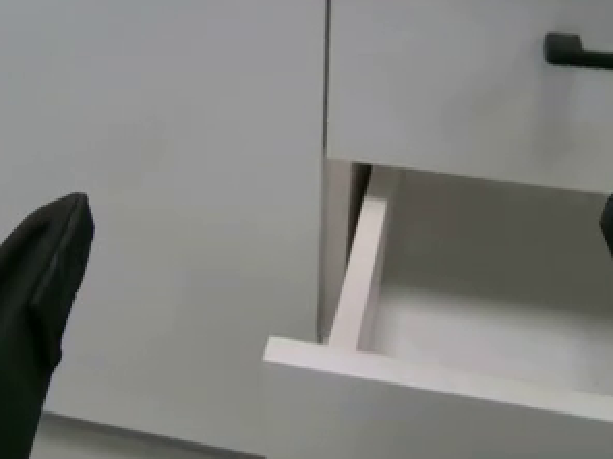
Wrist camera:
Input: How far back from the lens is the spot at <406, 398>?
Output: 363 millimeters.
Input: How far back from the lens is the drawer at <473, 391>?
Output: 354 millimeters.
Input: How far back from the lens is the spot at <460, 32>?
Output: 429 millimeters.
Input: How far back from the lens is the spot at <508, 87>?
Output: 445 millimeters.
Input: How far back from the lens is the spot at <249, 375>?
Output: 677 millimeters.
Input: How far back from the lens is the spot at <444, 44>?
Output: 436 millimeters.
